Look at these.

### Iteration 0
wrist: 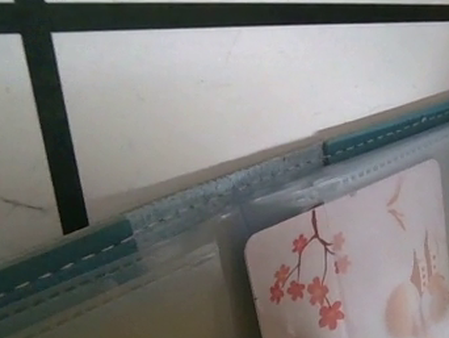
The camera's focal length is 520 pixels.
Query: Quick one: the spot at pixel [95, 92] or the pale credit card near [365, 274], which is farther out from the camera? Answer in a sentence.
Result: I think the pale credit card near [365, 274].
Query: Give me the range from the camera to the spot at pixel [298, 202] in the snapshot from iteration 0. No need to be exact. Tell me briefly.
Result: Roughly 97 mm from the viewpoint.
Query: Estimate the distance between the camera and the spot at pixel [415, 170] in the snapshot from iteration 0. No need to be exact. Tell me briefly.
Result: Close to 114 mm.

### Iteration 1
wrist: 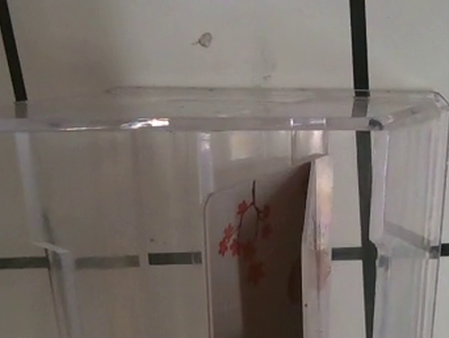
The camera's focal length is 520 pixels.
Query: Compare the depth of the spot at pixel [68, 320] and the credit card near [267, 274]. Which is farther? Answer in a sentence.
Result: The spot at pixel [68, 320], it's more distant.
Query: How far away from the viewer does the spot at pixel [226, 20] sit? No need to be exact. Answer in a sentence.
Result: It's about 144 mm away.
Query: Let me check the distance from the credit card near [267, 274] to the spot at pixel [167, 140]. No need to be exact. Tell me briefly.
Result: Roughly 61 mm in a straight line.
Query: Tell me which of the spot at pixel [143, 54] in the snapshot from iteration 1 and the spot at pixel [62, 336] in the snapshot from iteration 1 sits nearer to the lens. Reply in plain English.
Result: Going with the spot at pixel [143, 54] in the snapshot from iteration 1.

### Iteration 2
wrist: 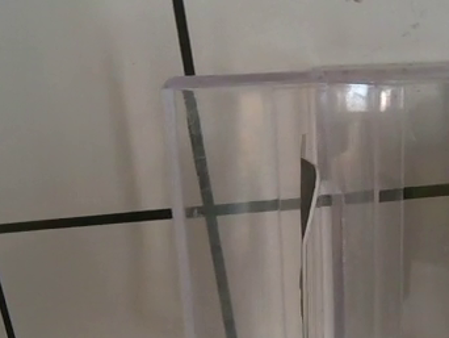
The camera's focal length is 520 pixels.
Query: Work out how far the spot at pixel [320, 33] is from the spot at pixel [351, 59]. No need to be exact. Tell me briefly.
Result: 13 mm
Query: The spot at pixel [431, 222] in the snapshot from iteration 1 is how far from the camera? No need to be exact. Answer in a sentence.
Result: The camera is 138 mm from the spot at pixel [431, 222] in the snapshot from iteration 1.
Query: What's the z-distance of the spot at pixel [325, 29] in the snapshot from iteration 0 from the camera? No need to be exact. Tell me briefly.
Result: Estimated at 103 mm.
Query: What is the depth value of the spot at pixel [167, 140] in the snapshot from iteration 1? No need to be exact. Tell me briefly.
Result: Roughly 155 mm.
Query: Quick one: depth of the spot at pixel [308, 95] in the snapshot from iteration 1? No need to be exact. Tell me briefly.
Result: 141 mm, roughly.
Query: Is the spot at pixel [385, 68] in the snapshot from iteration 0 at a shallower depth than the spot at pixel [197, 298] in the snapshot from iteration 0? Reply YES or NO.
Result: NO
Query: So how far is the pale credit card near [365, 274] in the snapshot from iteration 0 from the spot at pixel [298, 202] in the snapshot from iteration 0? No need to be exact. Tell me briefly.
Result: Looks like 23 mm.
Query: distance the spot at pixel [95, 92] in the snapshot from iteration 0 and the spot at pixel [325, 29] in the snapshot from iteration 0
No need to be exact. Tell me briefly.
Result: Looks like 48 mm.
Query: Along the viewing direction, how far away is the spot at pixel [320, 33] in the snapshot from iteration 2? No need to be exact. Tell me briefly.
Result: About 165 mm from the camera.
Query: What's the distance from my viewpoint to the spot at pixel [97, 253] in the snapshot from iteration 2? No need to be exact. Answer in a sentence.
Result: It's roughly 206 mm from the lens.
